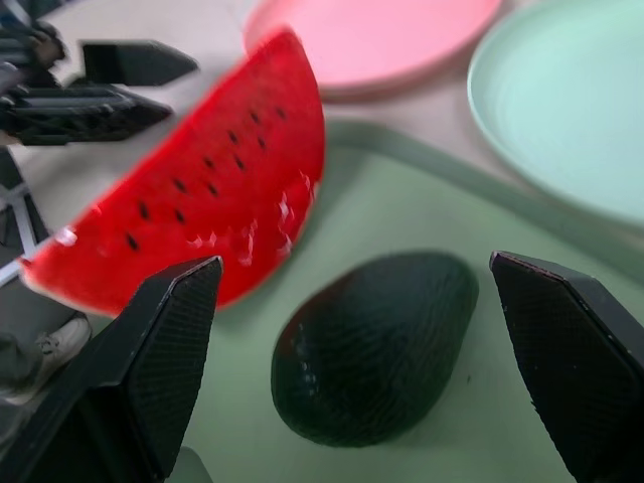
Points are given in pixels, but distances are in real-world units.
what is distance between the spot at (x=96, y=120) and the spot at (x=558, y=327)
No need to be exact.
Around 22 centimetres
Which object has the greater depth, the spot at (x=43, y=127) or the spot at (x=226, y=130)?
The spot at (x=43, y=127)
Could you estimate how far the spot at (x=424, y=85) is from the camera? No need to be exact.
Around 24 centimetres
